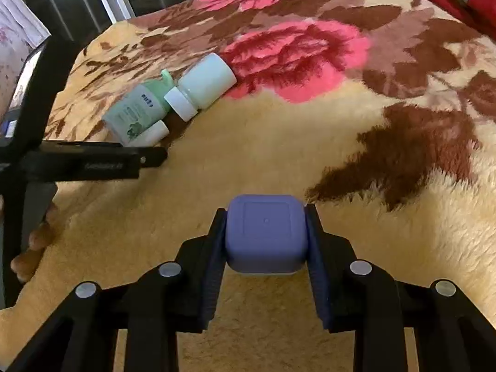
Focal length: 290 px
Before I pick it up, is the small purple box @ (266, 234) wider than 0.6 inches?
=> Yes
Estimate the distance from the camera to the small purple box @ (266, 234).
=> The small purple box @ (266, 234) sits 4 inches from the camera.
